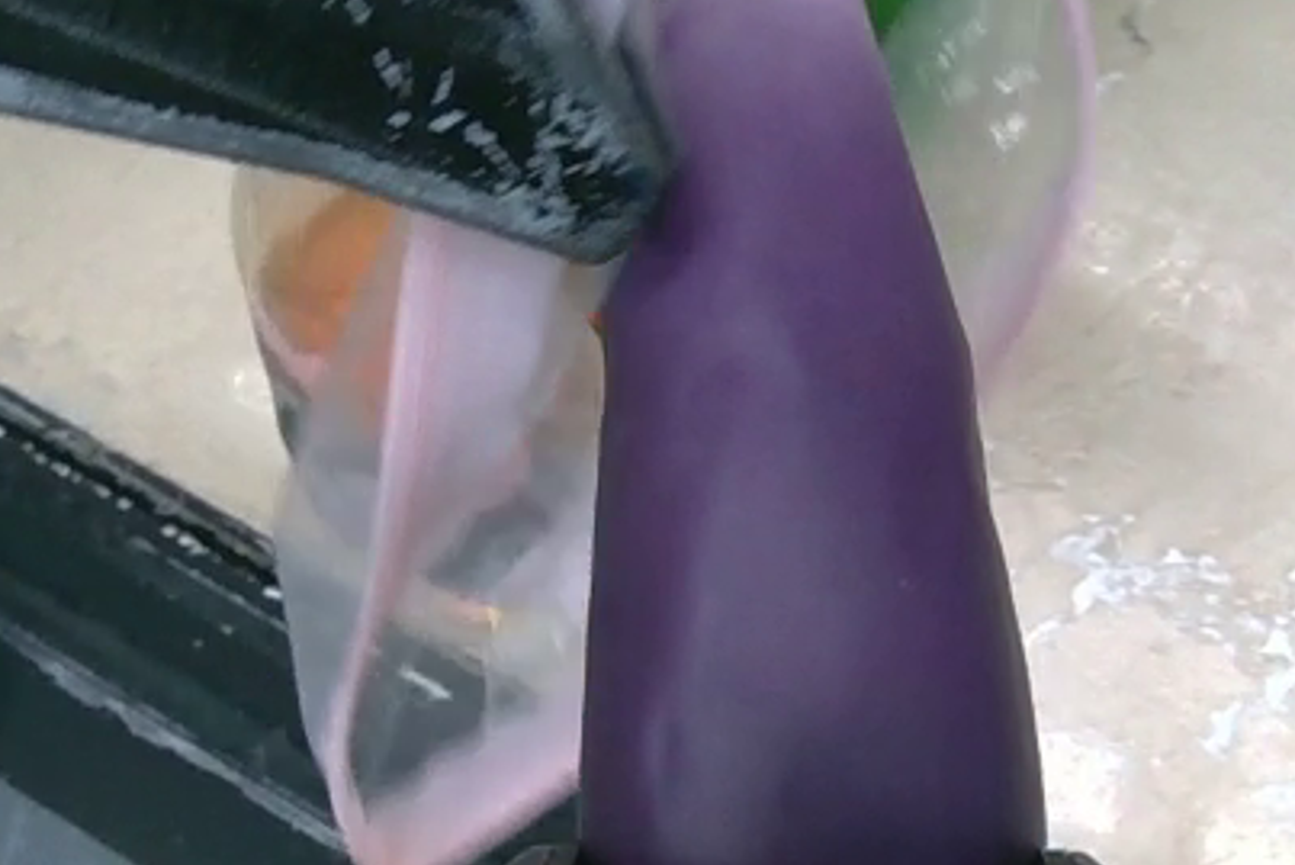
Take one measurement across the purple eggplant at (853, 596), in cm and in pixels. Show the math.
Physical size: about 4.2 cm
Edges: (594, 602), (1008, 594)
Apparent size = sqrt((1008 - 594)^2 + (602 - 594)^2) = 414 px
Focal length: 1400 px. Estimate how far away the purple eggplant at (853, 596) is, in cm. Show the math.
Distance from the camera = focal length * physical size / apparent size = 1400 * 4.2 / 414 = 14.2 cm
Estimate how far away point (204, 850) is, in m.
0.46
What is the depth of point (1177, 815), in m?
0.41
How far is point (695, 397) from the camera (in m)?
0.14
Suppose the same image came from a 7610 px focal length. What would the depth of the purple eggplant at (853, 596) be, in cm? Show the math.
Distance from the camera = focal length * physical size / apparent size = 7610 * 4.2 / 414 = 77.2 cm
